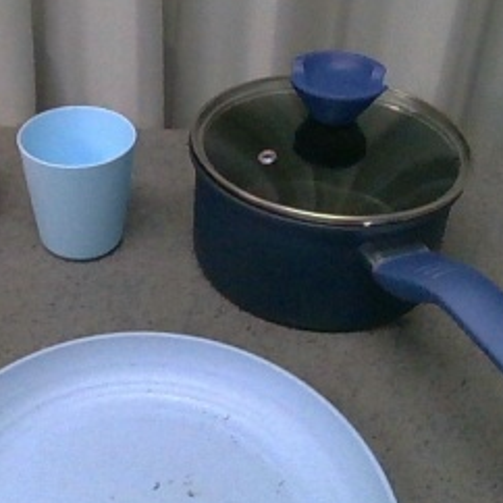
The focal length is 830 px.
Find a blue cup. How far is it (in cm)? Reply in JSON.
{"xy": [73, 198], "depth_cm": 52.7}
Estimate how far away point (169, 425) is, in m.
0.43
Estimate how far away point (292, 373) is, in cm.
43.1
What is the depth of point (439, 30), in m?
0.67
